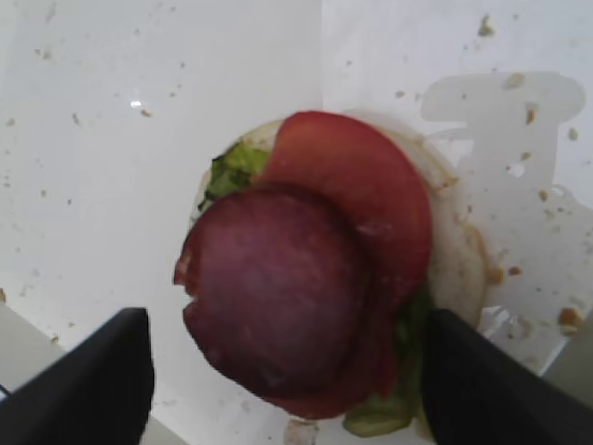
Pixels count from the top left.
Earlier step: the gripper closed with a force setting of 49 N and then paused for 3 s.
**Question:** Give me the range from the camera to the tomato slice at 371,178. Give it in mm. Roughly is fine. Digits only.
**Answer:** 129

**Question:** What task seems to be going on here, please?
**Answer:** A layered sandwich or burger seems to be being put together.

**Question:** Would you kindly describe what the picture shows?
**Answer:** A stack of food with a dark reddish-brown round piece on top, red slices and green leaves lies on a pale round base, on a white surface scattered with crumbs, with blurry dark gripper fingers at the lower edge.

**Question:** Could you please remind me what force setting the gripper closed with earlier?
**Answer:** It was 49 N.

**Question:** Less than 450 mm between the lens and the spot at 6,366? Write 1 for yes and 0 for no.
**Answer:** 1

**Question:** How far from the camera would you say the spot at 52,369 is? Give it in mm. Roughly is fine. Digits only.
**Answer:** 90

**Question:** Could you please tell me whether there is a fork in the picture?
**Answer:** No, there is no fork in view.

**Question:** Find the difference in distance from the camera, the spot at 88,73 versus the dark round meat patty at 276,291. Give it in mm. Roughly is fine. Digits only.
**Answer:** 53

